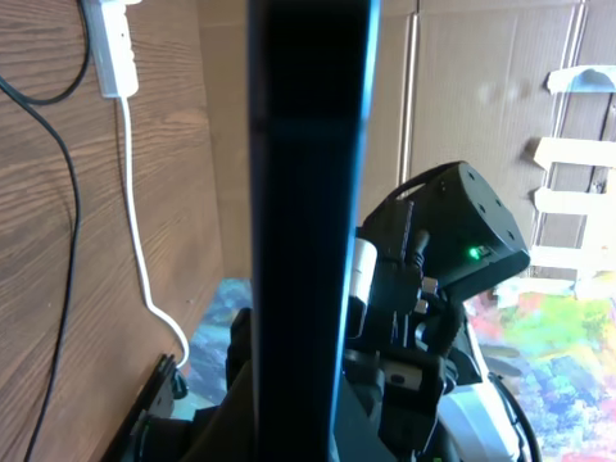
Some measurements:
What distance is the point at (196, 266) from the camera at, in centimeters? Its depth is about 84.3 centimeters.
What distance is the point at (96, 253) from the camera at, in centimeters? Its depth is about 47.8 centimeters.
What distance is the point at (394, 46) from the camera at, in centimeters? Its depth is about 85.5 centimeters.
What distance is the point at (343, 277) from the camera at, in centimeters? Its depth is about 5.3 centimeters.
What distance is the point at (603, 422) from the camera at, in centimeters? Its depth is about 117.0 centimeters.
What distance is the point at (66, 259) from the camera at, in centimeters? Its depth is about 42.0 centimeters.
